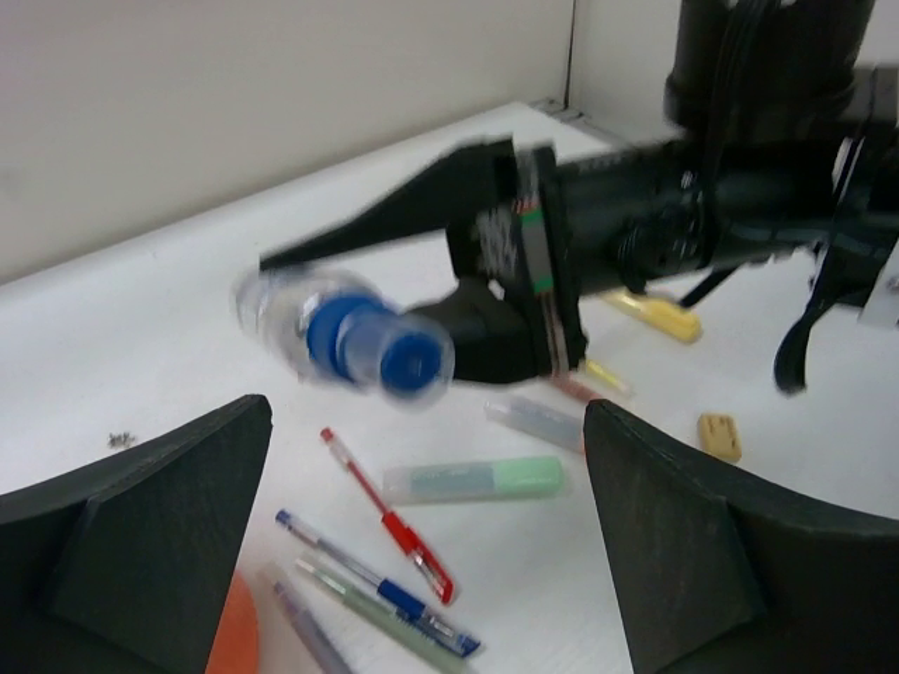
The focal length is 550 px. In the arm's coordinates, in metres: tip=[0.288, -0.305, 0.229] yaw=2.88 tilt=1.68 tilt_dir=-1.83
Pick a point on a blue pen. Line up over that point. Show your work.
Blue pen: pixel (413, 610)
Spot straight below the gripper: (439, 650)
Offset right in the picture ≈ -0.015 m
Offset up in the picture ≈ 0.021 m
Picture right, in the arm's axes = (cos(yaw), sin(yaw)) = (cos(2.88), sin(2.88)) = (-0.966, 0.259)
Picture up, in the arm's axes = (-sin(yaw), cos(yaw)) = (-0.259, -0.966)
Move = offset right × picture right + offset up × picture up = -0.015 × (-0.966, 0.259) + 0.021 × (-0.259, -0.966) = (0.009, -0.024) m
Goal = tip + move = (0.288, -0.305) + (0.009, -0.024) = (0.297, -0.329) m
Length of the move = √(0.009² + (-0.024)²) = 0.026 m
Lined up already (within 0.02 m)? 0.026 ≥ 0.02, so no
